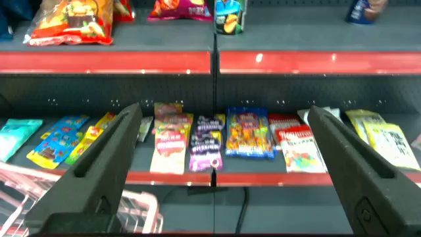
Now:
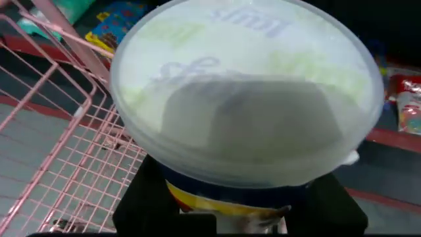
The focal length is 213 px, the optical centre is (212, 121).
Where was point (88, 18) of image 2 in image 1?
[34, 138]
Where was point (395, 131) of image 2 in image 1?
[283, 172]
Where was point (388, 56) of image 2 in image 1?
[271, 116]
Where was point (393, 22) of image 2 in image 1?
[261, 94]
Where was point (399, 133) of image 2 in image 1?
[286, 173]
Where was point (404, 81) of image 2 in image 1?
[280, 133]
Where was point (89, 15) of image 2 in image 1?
[35, 136]
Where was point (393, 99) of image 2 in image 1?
[278, 147]
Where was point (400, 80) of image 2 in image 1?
[278, 132]
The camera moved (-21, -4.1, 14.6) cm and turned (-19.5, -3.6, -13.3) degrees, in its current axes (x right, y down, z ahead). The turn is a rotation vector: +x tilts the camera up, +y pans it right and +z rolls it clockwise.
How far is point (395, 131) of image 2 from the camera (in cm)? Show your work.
In image 1: (283, 172)
Lens distortion: small
With the camera's turn undone = (283, 172) rotated by (19.5, 3.6, 13.3) degrees = (290, 116)
Parallax in x = 290 − 395 = -105 px
Pixels from centre = 290 − 212 = 78 px
Depth = (focal length × move right − pixels from centre × move ahead) / parallax = (213 × (-21) − 78 × 14.6) / (-105) = (-4473 − 1138.8) / (-105) = -5611.8 / (-105) = 53.4 cm
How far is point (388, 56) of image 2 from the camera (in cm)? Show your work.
In image 1: (271, 116)
Lens distortion: small
With the camera's turn undone = (271, 116) rotated by (19.5, 3.6, 13.3) degrees = (298, 57)
Parallax in x = 298 − 388 = -90 px
Pixels from centre = 298 − 212 = 86 px
Depth = (focal length × move right − pixels from centre × move ahead) / parallax = (213 × (-21) − 86 × 14.6) / (-90) = (-4473 − 1255.6) / (-90) = -5728.6 / (-90) = 63.7 cm
